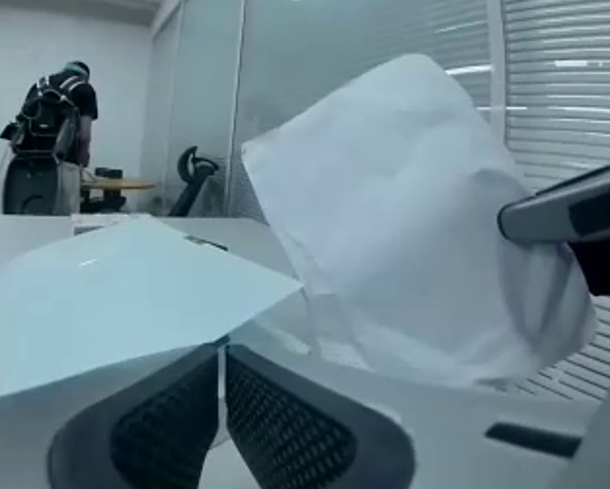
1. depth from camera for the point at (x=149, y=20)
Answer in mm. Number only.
2489
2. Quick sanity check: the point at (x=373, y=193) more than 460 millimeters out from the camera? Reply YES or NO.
NO
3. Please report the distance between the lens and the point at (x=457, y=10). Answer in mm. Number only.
556
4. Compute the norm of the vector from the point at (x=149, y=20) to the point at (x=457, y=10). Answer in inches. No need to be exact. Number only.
139
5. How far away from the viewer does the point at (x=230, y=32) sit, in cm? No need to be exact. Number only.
126
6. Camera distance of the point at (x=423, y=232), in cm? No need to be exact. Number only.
22
